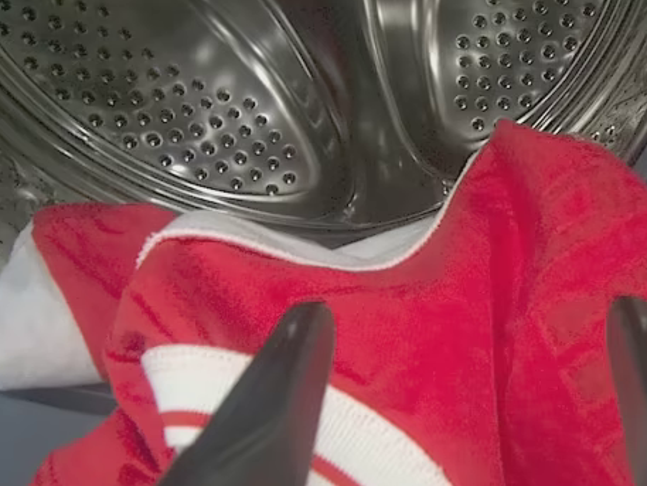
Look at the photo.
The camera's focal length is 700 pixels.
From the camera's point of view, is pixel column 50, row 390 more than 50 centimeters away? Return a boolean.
False

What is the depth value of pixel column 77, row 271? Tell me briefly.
23.6 centimeters or so.

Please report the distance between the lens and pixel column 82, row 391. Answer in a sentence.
It's roughly 23.0 centimeters from the lens.

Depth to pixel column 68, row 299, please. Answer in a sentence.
Its depth is about 23.1 centimeters.

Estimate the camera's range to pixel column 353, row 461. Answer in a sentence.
Its depth is about 13.8 centimeters.

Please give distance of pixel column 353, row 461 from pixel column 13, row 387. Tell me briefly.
13.0 centimeters or so.

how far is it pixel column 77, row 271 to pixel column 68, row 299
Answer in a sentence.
It comes to 1.0 centimeters.

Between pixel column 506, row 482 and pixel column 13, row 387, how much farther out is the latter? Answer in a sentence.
Pixel column 13, row 387 is 9.0 centimeters farther back.

